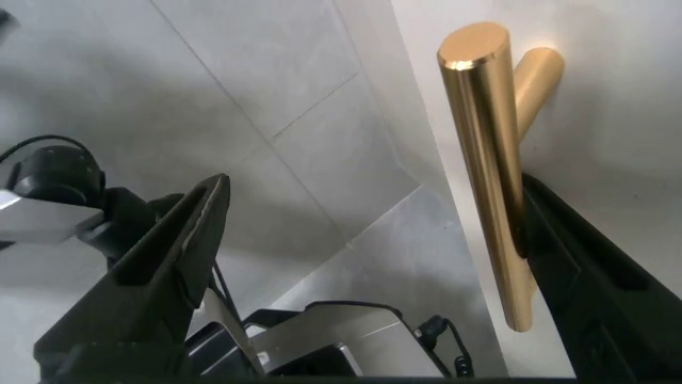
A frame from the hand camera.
How far away does the spot at pixel (214,88) sit from the point where this was shot, in metres? No need to be exact. Digits only.
=> 0.54
Please compute the straight-line distance between the spot at pixel (210,140) and the spot at pixel (292,194). Use metres. No need to be exact. Digits only.
=> 0.21
Measured from the camera, is the spot at pixel (167,97) farther than the spot at pixel (304,211)? Reply YES or NO.
=> NO.
Estimate depth: the spot at pixel (210,140). Use metres. No need to be exact. Digits only.
=> 0.59
what's the real distance the spot at pixel (167,97) to the spot at pixel (118,133)
Use metres. No need to be exact. Digits only.
=> 0.10
I'd like to know which is nearer the camera: the spot at pixel (118,133) or the spot at pixel (292,194).
=> spot at pixel (118,133)
what is distance between the spot at pixel (200,94) and the spot at pixel (304,211)
Use metres. No need to be exact. Digits only.
=> 0.33
